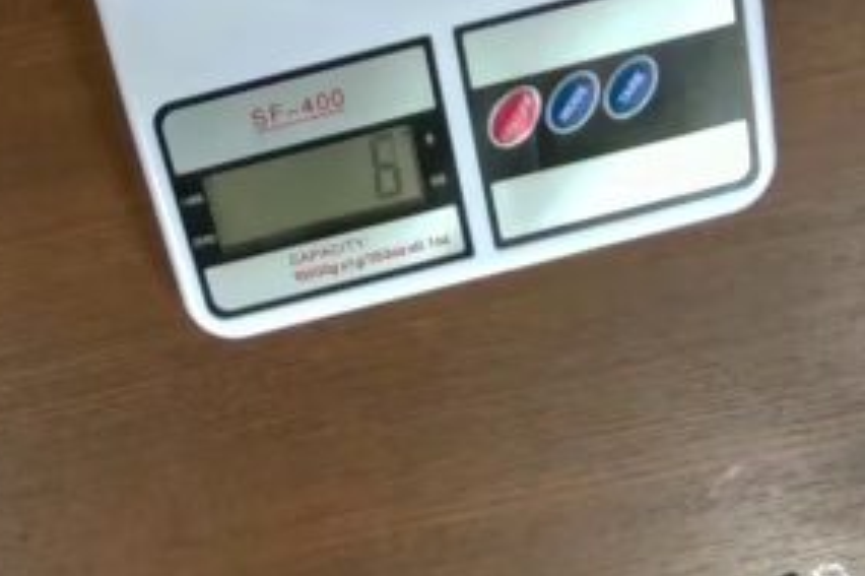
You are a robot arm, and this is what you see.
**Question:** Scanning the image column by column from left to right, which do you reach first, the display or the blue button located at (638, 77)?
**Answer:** The display.

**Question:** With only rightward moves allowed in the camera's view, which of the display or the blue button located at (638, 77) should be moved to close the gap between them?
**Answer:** The display.

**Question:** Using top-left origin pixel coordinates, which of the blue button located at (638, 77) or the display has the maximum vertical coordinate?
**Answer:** The display.

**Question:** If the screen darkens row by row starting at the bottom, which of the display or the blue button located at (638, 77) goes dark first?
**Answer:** The display.

